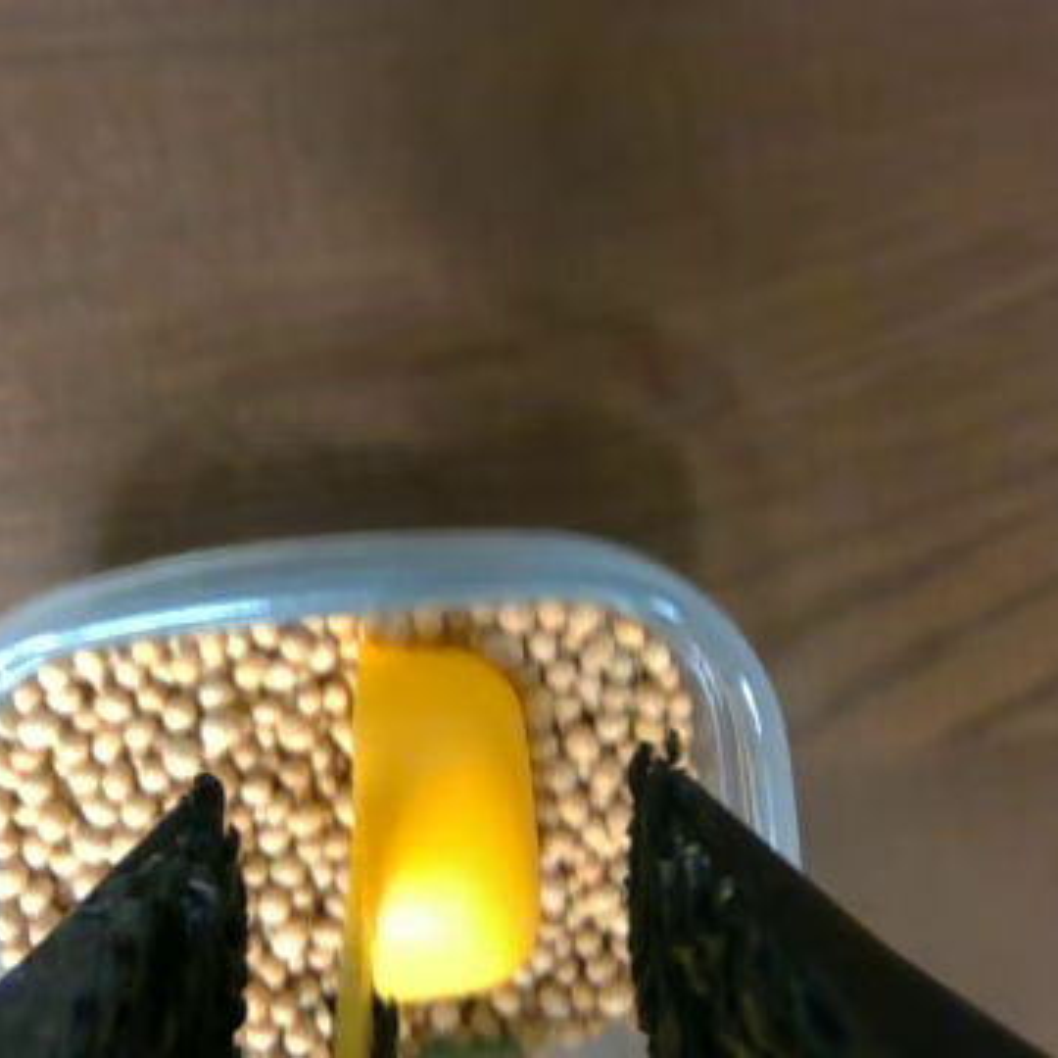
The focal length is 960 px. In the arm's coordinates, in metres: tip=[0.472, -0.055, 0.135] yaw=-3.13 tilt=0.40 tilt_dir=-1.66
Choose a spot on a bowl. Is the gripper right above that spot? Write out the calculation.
Bowl: at (377, 571)
Going straight down, the gripper lands at: (389, 702)
Error right in the image ≈ -0.002 m
Error up in the image ≈ 0.024 m
Image right, in the arm's axes = (cos(yaw), sin(yaw)) = (cos(-3.13), sin(-3.13)) = (-1.000, -0.012)
Image up, in the arm's axes = (-sin(yaw), cos(yaw)) = (0.012, -1.000)
Move = error right * image right + error up * image up = -0.002 * (-1.000, -0.012) + 0.024 * (0.012, -1.000) = (0.002, -0.024) m
New position = tip + move = (0.472, -0.055) + (0.002, -0.024) = (0.474, -0.079) m
Length of the move = sqrt(0.002^2 + (-0.024)^2) = 0.024 m
Lined up (within 0.02 m)? 0.024 >= 0.02, so no
